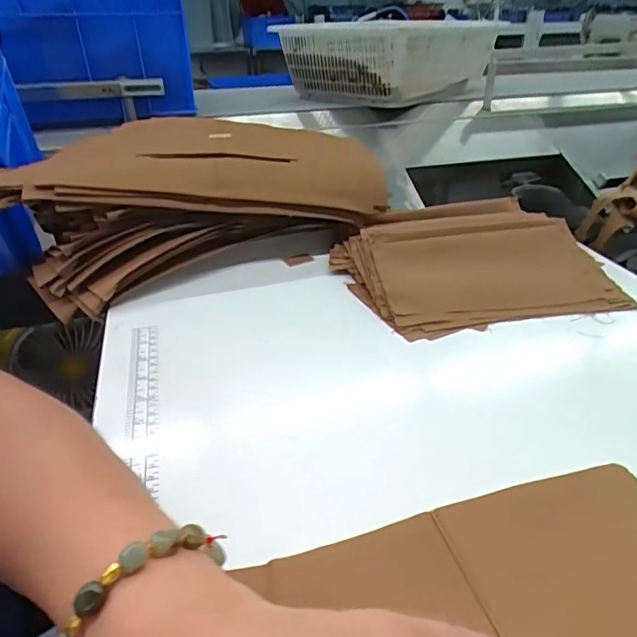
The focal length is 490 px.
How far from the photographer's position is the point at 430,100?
39.47 inches

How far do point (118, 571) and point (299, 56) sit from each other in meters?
1.062

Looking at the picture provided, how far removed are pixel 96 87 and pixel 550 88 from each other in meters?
0.927

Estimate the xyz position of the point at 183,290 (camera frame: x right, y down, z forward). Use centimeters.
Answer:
(-13.8, -2.8, 50.0)

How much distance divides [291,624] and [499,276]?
382 millimetres

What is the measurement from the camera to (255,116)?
2.954 ft

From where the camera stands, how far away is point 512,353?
1.492ft

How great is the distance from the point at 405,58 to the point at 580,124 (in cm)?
40.9

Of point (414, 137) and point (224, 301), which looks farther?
point (414, 137)

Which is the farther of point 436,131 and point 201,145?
point 436,131

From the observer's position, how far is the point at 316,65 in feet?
3.276

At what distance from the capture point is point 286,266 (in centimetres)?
54.6

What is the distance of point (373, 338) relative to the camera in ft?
1.473

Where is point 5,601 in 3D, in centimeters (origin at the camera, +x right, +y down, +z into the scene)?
(-40.8, 36.9, 64.1)

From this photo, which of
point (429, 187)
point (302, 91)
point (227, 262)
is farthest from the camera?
point (302, 91)

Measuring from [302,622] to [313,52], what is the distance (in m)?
1.062

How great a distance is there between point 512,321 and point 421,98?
0.699 m

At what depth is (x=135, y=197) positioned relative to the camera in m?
0.502

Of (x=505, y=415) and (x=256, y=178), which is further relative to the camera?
(x=256, y=178)

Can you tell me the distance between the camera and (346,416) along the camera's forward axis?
19.21 inches

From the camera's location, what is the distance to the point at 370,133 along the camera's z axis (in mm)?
947

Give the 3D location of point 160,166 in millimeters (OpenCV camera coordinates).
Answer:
(-172, -166, 536)

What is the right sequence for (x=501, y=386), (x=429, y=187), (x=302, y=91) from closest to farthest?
(x=501, y=386) → (x=429, y=187) → (x=302, y=91)
